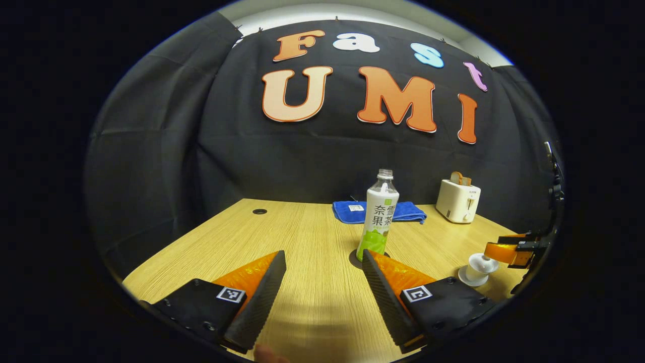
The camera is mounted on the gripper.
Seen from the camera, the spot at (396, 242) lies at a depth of 39.0 centimeters.
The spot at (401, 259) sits 30.9 centimeters from the camera.
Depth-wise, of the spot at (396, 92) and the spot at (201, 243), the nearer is the spot at (201, 243).
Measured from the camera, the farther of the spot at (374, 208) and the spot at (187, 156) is the spot at (187, 156).
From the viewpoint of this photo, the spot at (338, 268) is 29.3 centimeters away.
